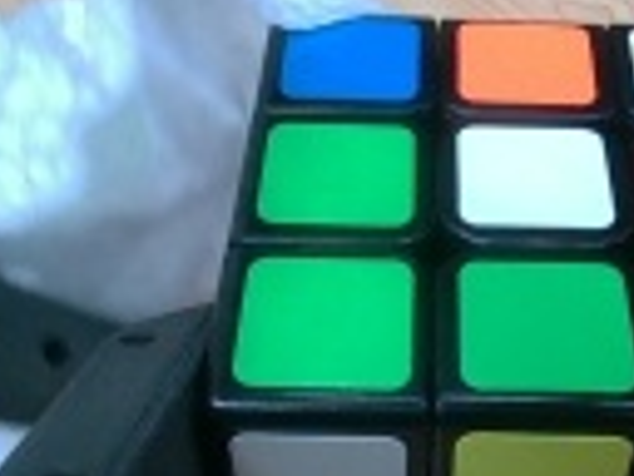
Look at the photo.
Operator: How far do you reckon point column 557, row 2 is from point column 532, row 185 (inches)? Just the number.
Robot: 7.3
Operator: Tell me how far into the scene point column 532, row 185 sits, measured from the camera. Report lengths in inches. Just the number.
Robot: 3.4
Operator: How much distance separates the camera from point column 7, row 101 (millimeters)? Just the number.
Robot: 114
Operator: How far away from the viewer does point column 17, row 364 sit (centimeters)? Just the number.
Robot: 11.1
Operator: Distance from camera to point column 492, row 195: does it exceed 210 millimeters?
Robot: no
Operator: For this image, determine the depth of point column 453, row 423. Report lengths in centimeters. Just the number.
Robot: 7.3
